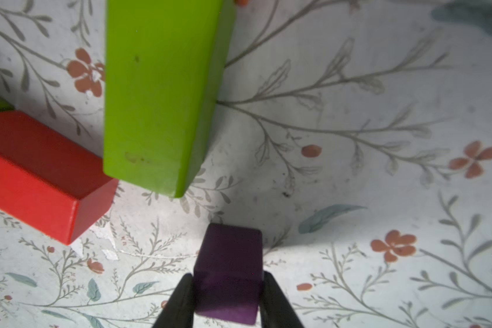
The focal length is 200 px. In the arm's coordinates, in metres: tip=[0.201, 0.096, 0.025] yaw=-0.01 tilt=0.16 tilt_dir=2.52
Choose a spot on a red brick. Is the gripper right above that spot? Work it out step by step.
Red brick: at (33, 176)
Spot straight below the gripper: (231, 284)
Offset right in the image ≈ -0.079 m
Offset up in the image ≈ 0.051 m
Image right, in the arm's axes = (cos(yaw), sin(yaw)) = (cos(-0.01), sin(-0.01)) = (1.000, -0.010)
Image up, in the arm's axes = (-sin(yaw), cos(yaw)) = (0.010, 1.000)
Move = offset right * image right + offset up * image up = -0.079 * (1.000, -0.010) + 0.051 * (0.010, 1.000) = (-0.078, 0.052) m
Target = tip + move = (0.201, 0.096) + (-0.078, 0.052) = (0.123, 0.148) m
Length of the move = sqrt((-0.078)^2 + 0.052^2) = 0.094 m
Lined up (within 0.02 m)? 0.094 >= 0.02, so no
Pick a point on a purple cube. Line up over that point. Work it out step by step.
Purple cube: at (227, 268)
Spot straight below the gripper: (231, 284)
Offset right in the image ≈ 0.000 m
Offset up in the image ≈ 0.017 m
Image right, in the arm's axes = (cos(yaw), sin(yaw)) = (cos(-0.01), sin(-0.01)) = (1.000, -0.010)
Image up, in the arm's axes = (-sin(yaw), cos(yaw)) = (0.010, 1.000)
Move = offset right * image right + offset up * image up = 0.000 * (1.000, -0.010) + 0.017 * (0.010, 1.000) = (0.000, 0.017) m
Target = tip + move = (0.201, 0.096) + (0.000, 0.017) = (0.201, 0.113) m
Length of the move = sqrt(0.000^2 + 0.017^2) = 0.017 m
Lined up to begin with (within 0.02 m)? 0.017 < 0.02, so yes
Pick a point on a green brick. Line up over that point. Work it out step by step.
Green brick: at (157, 90)
Spot straight below the gripper: (231, 284)
Offset right in the image ≈ -0.020 m
Offset up in the image ≈ 0.081 m
Image right, in the arm's axes = (cos(yaw), sin(yaw)) = (cos(-0.01), sin(-0.01)) = (1.000, -0.010)
Image up, in the arm's axes = (-sin(yaw), cos(yaw)) = (0.010, 1.000)
Move = offset right * image right + offset up * image up = -0.020 * (1.000, -0.010) + 0.081 * (0.010, 1.000) = (-0.019, 0.081) m
Target = tip + move = (0.201, 0.096) + (-0.019, 0.081) = (0.182, 0.177) m
Length of the move = sqrt((-0.019)^2 + 0.081^2) = 0.083 m
Lined up to begin with (within 0.02 m)? 0.083 >= 0.02, so no
